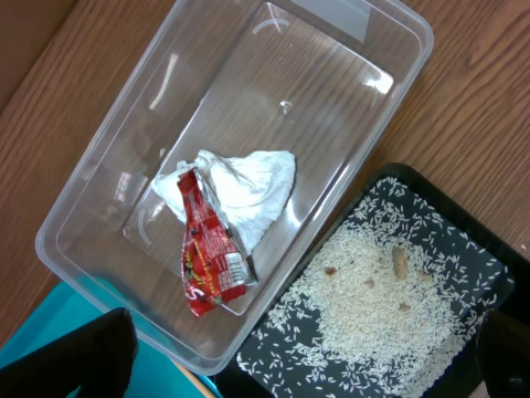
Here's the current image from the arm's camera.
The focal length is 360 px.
Work out how far left or right the white tissue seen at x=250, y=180 is from the claw. 55 millimetres to the left.
The black tray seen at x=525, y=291, left of the hand or right of it? Right, judging by the image.
How far does the hand have to reach forward to get level with the crinkled red snack wrapper? 209 millimetres in the pointing direction.
Say the depth of the black tray. The depth is 329 millimetres.
I need to line up with the crinkled red snack wrapper. How far sideways? Maybe 87 millimetres to the left.
